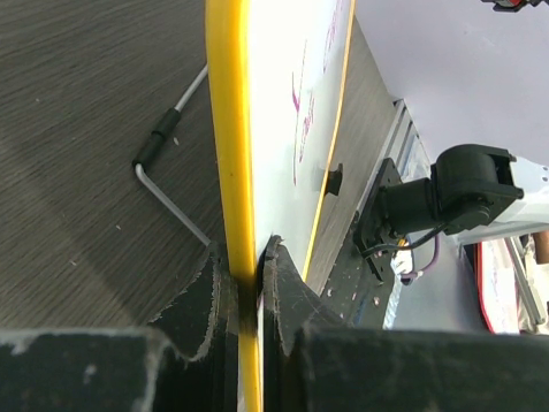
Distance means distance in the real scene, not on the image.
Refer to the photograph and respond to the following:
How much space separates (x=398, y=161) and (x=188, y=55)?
436mm

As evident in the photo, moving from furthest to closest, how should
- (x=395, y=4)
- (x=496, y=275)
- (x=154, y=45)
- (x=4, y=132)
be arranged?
(x=496, y=275), (x=395, y=4), (x=154, y=45), (x=4, y=132)

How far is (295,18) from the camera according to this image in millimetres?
129

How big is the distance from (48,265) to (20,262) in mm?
14

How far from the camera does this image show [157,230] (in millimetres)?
271

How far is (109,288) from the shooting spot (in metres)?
0.235

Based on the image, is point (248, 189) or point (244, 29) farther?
point (248, 189)

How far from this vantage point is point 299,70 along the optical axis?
15.1 cm

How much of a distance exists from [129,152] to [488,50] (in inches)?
25.16

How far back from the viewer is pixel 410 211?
536mm

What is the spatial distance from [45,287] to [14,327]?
0.022 m

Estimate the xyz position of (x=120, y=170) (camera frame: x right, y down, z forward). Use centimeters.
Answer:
(-9.0, -2.0, 25.9)

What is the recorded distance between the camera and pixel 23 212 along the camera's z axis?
0.206 m

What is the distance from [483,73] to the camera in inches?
28.52

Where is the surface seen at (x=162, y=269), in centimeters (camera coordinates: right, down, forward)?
(-6.6, 3.8, 26.7)

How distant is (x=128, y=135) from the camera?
27.0cm

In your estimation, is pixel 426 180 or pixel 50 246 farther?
pixel 426 180

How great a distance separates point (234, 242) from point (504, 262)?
1062mm

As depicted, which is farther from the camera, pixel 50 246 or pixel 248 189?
pixel 50 246

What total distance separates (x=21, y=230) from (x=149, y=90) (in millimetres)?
131

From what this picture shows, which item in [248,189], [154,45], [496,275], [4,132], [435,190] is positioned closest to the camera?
[248,189]

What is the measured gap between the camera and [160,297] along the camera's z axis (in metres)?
0.261

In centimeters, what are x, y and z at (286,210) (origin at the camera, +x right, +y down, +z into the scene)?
(0.4, 0.1, 17.3)
